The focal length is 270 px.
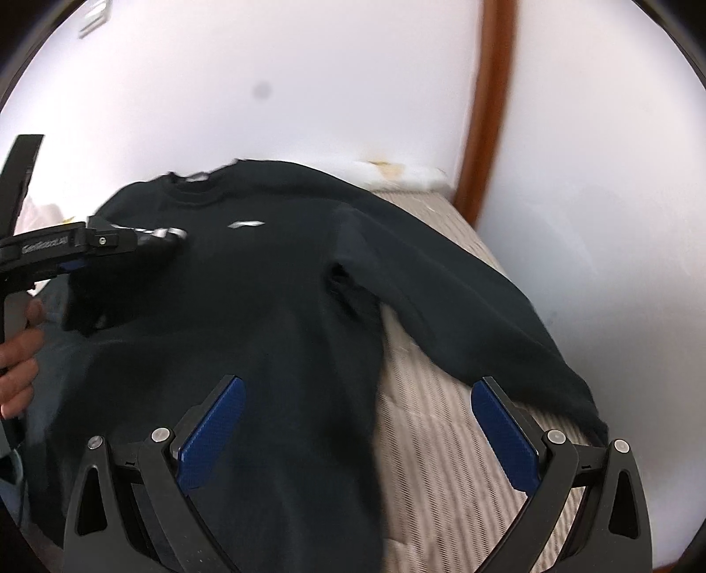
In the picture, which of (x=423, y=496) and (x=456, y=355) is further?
(x=456, y=355)

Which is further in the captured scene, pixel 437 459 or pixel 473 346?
pixel 473 346

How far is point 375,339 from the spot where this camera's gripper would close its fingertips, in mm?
110

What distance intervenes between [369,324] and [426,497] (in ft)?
0.507

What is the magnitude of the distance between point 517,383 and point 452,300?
0.106m

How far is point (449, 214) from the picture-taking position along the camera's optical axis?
442 millimetres

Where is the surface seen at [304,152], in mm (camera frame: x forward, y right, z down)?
(459, -103, -284)

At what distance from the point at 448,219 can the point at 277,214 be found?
0.272 meters

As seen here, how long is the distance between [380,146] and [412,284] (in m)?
0.350

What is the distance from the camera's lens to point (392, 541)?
137mm

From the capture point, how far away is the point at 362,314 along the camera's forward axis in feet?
0.827

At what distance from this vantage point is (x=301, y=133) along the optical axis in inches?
16.96

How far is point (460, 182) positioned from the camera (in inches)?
20.84

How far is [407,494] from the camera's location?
163mm

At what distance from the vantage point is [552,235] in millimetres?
347

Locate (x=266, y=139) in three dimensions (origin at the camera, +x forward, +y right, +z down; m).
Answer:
(0.425, -0.171, -0.303)

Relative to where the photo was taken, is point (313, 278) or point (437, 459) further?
point (313, 278)

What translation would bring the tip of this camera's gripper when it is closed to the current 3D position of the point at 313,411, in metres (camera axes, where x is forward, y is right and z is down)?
(0.061, -0.035, 0.042)

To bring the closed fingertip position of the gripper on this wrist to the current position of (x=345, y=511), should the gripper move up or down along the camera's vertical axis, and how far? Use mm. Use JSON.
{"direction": "down", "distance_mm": 97}

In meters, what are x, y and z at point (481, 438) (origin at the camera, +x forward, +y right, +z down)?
(0.194, 0.099, 0.110)

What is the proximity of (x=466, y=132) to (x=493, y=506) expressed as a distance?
0.604m

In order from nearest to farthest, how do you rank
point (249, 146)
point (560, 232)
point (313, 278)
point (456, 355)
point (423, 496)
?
point (423, 496) < point (456, 355) < point (313, 278) < point (560, 232) < point (249, 146)

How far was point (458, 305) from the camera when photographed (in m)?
0.268

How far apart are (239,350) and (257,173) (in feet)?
1.091

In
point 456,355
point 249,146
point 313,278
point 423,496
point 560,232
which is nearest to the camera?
point 423,496

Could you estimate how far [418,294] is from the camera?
26.4cm

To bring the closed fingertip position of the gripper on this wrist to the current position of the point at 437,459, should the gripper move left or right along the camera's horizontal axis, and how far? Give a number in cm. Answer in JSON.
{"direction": "right", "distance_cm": 5.8}
